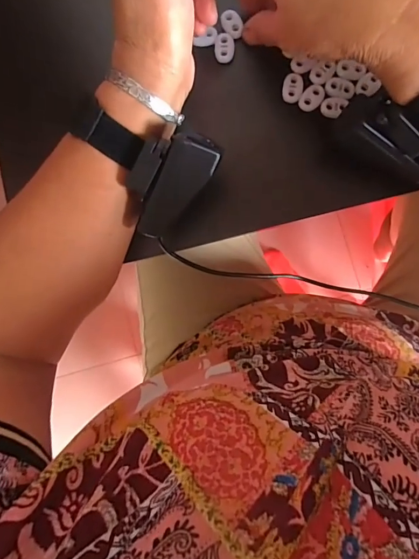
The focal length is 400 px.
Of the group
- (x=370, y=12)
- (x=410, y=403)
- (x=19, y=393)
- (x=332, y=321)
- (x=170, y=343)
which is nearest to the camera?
(x=370, y=12)

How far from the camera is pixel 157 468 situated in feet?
0.718

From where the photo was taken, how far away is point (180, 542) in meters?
0.187

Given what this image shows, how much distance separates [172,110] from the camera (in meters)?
0.241

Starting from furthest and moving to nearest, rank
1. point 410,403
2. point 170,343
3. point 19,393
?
1. point 170,343
2. point 19,393
3. point 410,403

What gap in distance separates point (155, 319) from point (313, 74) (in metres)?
0.325

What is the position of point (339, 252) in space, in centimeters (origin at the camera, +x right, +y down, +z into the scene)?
(34.2, -7.6, 102.3)

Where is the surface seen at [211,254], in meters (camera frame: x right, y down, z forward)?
(0.004, -0.034, 0.494)

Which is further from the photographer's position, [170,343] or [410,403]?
[170,343]

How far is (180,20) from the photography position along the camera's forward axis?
211 millimetres

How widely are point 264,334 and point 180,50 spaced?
247 millimetres

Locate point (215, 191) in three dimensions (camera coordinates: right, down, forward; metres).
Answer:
(0.005, -0.073, 0.317)

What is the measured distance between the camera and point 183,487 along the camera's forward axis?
0.674 ft

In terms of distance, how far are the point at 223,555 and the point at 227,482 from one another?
1.19 inches

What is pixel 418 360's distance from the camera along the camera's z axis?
34.2 cm

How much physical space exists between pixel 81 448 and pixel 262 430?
10.0cm

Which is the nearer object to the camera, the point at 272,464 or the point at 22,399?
the point at 272,464

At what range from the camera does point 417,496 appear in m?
0.191

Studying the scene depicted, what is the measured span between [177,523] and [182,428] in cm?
4.9

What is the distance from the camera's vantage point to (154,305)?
1.612 feet

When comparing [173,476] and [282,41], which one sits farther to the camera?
[282,41]

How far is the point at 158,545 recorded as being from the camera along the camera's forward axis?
18.6cm

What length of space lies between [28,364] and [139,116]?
0.601 ft
